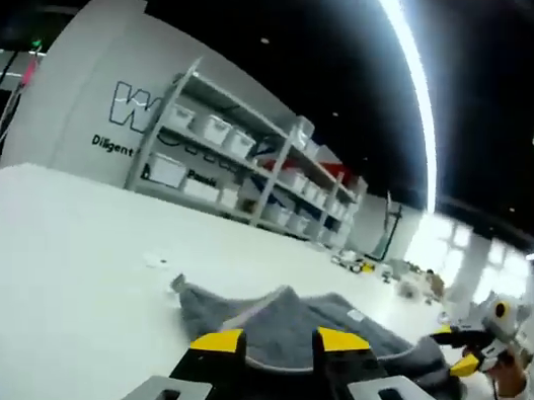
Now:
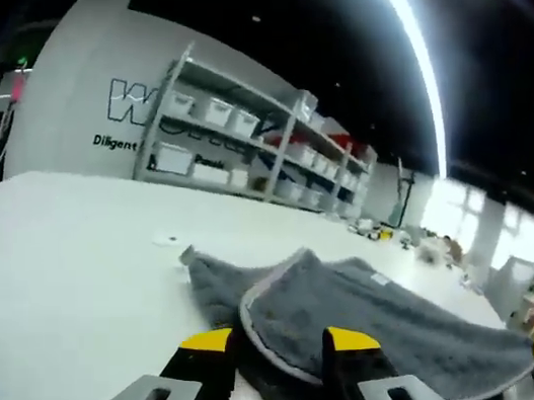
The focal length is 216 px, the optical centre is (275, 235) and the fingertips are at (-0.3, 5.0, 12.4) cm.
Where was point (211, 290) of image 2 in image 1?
[200, 321]
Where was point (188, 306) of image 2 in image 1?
[177, 335]
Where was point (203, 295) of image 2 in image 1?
[192, 325]
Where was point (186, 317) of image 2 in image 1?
[174, 342]
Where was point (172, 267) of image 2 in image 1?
[162, 291]
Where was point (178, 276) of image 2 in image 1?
[168, 302]
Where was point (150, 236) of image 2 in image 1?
[141, 255]
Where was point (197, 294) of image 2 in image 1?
[186, 324]
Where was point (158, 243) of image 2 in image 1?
[149, 264]
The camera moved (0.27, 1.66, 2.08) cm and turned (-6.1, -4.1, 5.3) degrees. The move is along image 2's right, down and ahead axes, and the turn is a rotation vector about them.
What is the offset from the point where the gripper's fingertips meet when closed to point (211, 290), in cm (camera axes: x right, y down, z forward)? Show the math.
Same point in image 1: (200, 321)
Lens distortion: too large to triangulate
Depth by eye ≈ 17.8 cm
Right of the camera ≈ -5.6 cm
Down from the camera ≈ 4.8 cm
From the fingertips = (right, down, depth) - fingertips = (-5.6, 4.8, 17.8) - (-0.3, 5.0, 12.4) = (-5.3, -0.2, 5.4) cm
Between the fingers? no
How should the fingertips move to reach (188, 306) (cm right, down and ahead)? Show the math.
Same point in image 1: (177, 335)
Lens distortion: too large to triangulate
Depth by eye ≈ 16.5 cm
Right of the camera ≈ -7.3 cm
Down from the camera ≈ 6.0 cm
From the fingertips = (right, down, depth) - fingertips = (-7.3, 6.0, 16.5) - (-0.3, 5.0, 12.4) = (-7.0, 1.0, 4.1) cm
Between the fingers? no
